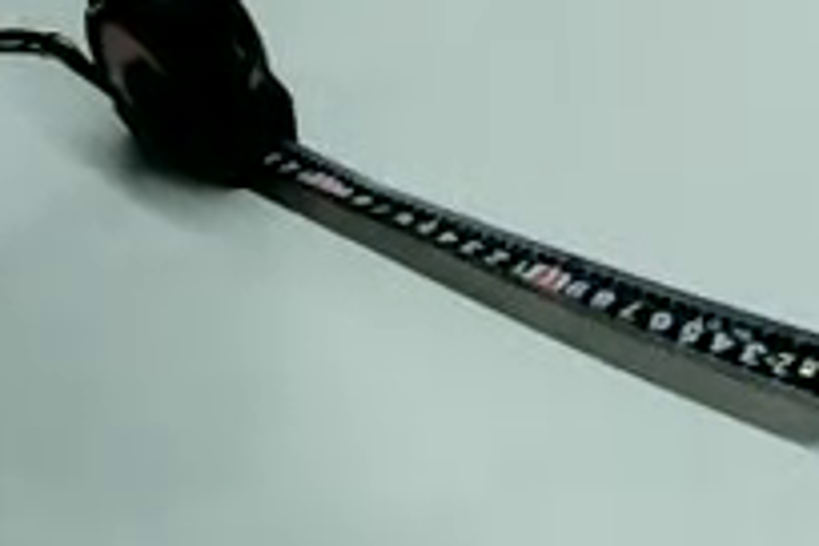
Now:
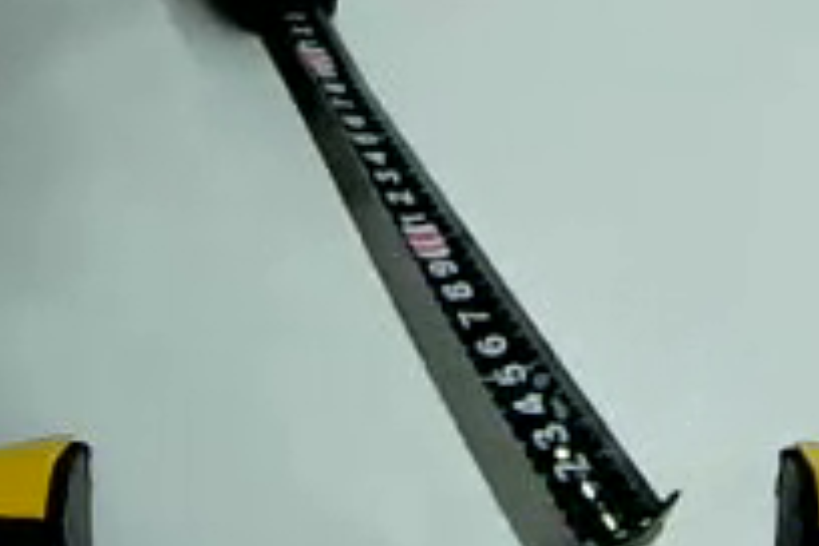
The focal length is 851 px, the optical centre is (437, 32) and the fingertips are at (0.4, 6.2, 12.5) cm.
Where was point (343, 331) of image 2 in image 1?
[531, 383]
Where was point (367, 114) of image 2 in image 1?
[407, 208]
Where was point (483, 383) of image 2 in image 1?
[677, 353]
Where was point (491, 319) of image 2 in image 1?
[644, 304]
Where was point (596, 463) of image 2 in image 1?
[797, 351]
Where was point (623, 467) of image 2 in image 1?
[817, 340]
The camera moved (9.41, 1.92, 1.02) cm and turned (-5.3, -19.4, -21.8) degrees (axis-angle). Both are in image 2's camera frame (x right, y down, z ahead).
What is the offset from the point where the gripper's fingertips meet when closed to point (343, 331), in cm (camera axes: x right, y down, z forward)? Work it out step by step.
Match in image 1: (531, 383)
Lens distortion: noticeable, but triangulation still works here
Without the rotation = (531, 383) rotated by (5.3, 19.4, 21.8) degrees = (695, 382)
Disparity in x = 695 - 343 = 352 px
Pixels from centre = 695 - 437 = 258 px
Depth = (focal length * move right - pixels from centre * move ahead) / disparity = (851 * 9.41 - 258 * 1.02) / 352 = (8007.91 - 263.16) / 352 = 7744.75 / 352 = 22.0 cm
Right of the camera ~ -2.6 cm
Down from the camera ~ 8.1 cm
From the fingertips = (right, down, depth) - fingertips = (-2.6, 8.1, 22.0) - (0.4, 6.2, 12.5) = (-3.0, 1.9, 9.5) cm
Between the fingers? no
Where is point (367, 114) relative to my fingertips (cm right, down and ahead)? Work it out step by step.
Match in image 1: (407, 208)
Lens distortion: small
Without the rotation = (407, 208) rotated by (5.3, 19.4, 21.8) degrees = (643, 164)
Disparity in x = 643 - 367 = 276 px
Pixels from centre = 643 - 437 = 206 px
Depth = (focal length * move right - pixels from centre * move ahead) / disparity = (851 * 9.41 - 206 * 1.02) / 276 = (8007.91 - 210.12) / 276 = 7797.79 / 276 = 28.3 cm
Right of the camera = (x - centre x) * depth / focal length = (367 - 437) * 28.3 / 851 = -2.3 cm
Down from the camera = (y - centre y) * depth / focal length = (114 - 32) * 28.3 / 851 = 2.7 cm
From the fingertips = (right, down, depth) - fingertips = (-2.3, 2.7, 28.3) - (0.4, 6.2, 12.5) = (-2.7, -3.5, 15.8) cm
Between the fingers? no
